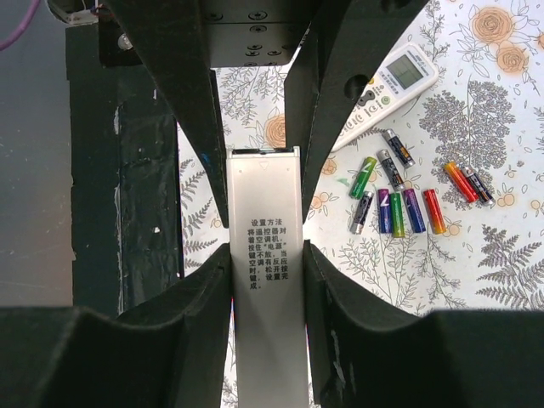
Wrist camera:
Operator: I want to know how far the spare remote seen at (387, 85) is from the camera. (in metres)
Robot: 0.317 m
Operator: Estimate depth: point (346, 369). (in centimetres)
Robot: 6.5 cm
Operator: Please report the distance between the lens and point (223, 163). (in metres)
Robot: 0.133 m
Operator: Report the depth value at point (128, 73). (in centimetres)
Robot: 37.1 cm
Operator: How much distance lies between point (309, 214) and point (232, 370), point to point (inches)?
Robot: 6.8 in
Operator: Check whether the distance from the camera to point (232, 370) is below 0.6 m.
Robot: yep
